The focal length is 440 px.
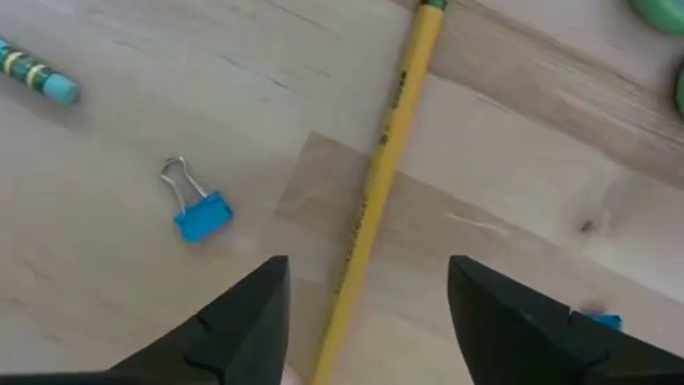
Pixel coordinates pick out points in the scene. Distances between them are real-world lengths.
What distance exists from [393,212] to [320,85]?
0.150ft

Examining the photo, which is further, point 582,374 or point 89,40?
point 89,40

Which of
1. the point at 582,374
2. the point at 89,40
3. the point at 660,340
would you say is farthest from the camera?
the point at 660,340

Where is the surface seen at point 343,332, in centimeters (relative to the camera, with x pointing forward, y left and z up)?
(14.2, 0.0, -4.5)

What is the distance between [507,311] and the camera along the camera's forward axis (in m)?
0.079

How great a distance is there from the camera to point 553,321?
7.3 centimetres

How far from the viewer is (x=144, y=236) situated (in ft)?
0.463

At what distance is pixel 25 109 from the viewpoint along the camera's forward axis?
13.4cm

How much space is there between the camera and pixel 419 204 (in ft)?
0.465

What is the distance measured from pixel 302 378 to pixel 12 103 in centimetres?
12.7

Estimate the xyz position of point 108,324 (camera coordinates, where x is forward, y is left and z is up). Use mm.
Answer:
(146, 78, -44)

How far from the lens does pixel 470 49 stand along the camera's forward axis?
0.442 ft

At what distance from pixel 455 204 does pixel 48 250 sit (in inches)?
5.20

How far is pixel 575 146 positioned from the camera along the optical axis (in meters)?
0.140

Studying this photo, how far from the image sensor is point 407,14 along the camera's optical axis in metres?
0.132

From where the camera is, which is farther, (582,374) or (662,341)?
(662,341)

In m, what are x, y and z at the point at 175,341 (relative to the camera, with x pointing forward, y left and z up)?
(0.063, 0.024, -0.021)

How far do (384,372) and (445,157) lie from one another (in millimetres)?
75

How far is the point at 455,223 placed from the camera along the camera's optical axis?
143 millimetres

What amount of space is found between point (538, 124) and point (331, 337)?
0.094 metres

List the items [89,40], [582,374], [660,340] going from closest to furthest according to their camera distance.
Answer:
[582,374], [89,40], [660,340]

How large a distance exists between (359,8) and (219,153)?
2.39 inches
